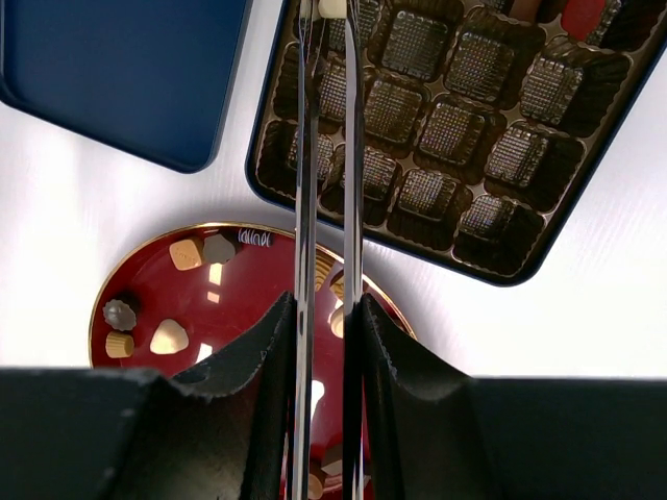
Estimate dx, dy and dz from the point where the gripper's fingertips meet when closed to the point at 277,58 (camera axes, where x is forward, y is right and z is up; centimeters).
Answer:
(7.3, -2.9, 12.3)

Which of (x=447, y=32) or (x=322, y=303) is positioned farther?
(x=322, y=303)

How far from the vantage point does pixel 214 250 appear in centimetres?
30.8

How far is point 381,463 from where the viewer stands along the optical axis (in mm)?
79

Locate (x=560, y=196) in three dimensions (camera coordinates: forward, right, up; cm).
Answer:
(22.1, 12.3, 2.9)

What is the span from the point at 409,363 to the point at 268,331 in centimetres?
3.7

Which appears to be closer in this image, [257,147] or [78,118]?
[257,147]

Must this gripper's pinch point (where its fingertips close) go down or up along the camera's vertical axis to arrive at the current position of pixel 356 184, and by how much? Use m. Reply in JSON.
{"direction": "up", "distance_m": 0.041}

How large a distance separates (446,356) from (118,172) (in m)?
0.300

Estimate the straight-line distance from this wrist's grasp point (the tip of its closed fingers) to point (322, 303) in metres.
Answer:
0.176

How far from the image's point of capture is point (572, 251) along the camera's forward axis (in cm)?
28.0

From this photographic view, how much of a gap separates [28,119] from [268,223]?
0.689 feet

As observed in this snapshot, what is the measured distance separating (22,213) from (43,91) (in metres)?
0.111

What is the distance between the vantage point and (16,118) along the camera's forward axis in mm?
323

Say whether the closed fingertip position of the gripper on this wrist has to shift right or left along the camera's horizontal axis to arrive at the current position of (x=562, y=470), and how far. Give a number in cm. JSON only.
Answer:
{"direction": "right", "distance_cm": 1.9}

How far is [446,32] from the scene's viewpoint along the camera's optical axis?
0.245 metres

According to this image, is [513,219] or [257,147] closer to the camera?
[257,147]

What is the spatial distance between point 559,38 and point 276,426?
0.224 metres

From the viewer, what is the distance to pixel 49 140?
0.324 m

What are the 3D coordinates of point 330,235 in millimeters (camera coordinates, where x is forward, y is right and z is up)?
(306, -3, 10)

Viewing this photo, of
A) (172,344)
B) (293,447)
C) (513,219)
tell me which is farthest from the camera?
(172,344)

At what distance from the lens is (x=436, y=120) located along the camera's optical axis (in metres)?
0.262

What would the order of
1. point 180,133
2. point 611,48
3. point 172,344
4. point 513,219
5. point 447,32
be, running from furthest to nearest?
point 172,344
point 180,133
point 513,219
point 447,32
point 611,48

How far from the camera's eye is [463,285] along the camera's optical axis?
303 millimetres

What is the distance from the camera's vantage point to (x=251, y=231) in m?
0.307

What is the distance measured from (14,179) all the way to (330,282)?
0.285 meters

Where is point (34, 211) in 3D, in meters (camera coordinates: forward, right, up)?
(0.351, -0.261, 0.033)
